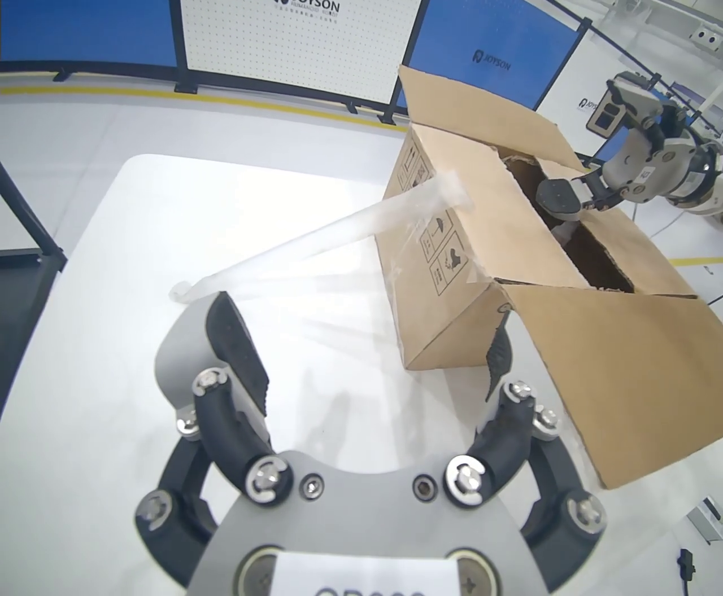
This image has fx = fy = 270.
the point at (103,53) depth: 1.5 meters.
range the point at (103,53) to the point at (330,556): 2.7 meters.
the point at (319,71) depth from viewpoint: 1.9 meters.
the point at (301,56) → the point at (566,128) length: 2.7 meters.
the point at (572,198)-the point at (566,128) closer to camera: The point at (572,198).
